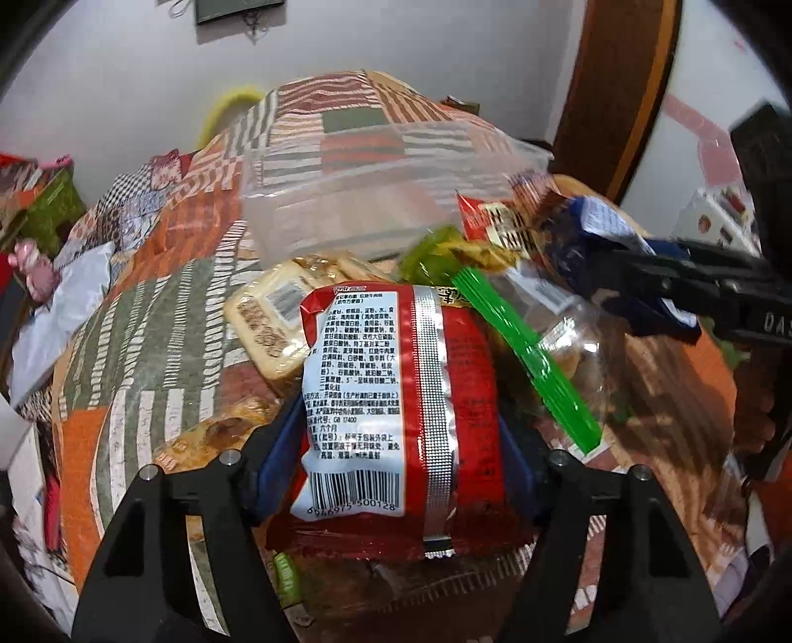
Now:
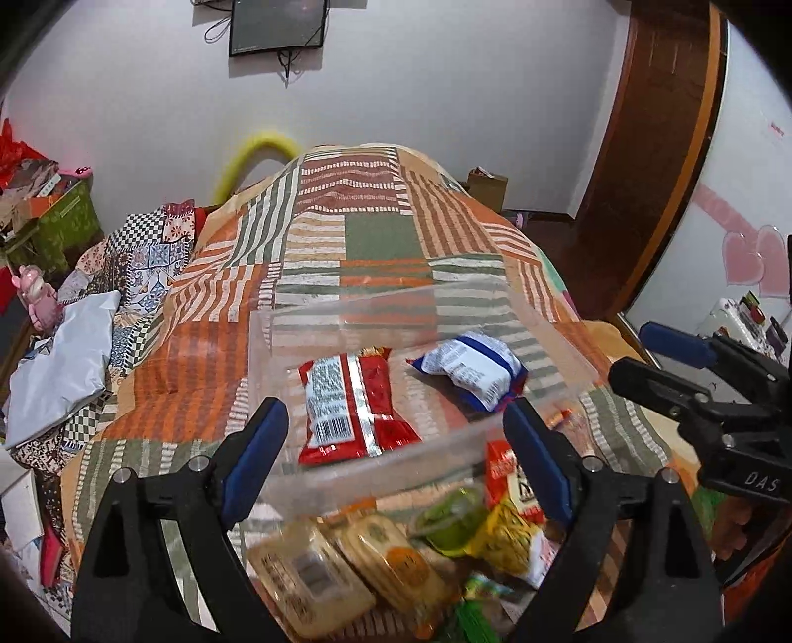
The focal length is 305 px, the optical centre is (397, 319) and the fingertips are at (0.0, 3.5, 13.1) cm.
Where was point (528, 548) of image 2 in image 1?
[513, 262]
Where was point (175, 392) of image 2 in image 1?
[173, 247]
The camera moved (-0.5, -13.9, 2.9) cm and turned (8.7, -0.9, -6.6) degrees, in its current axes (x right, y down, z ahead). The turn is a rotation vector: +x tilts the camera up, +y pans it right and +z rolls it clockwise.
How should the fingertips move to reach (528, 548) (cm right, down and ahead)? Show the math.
Same point in image 1: (513, 262)
Lens distortion: too large to triangulate
Depth by eye ≈ 13.4 cm
Right of the camera ≈ 8.0 cm
Down from the camera ≈ 14.0 cm
From the fingertips = (right, down, depth) − fingertips = (8.0, 14.0, 13.4) − (0.0, 3.5, 13.1) = (8.0, 10.5, 0.3) cm
Would closing now pinch that exact spot? no
